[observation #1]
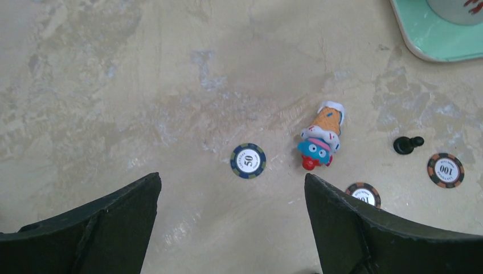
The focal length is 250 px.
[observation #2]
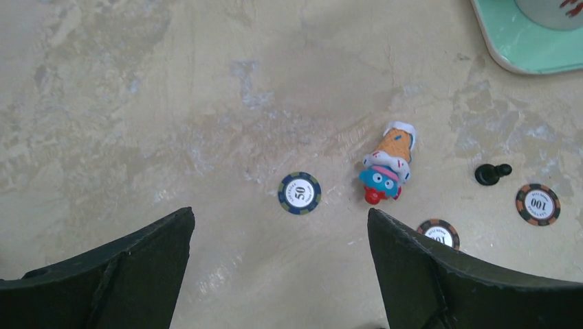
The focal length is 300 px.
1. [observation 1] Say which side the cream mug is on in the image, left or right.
right
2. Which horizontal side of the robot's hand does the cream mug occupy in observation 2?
right
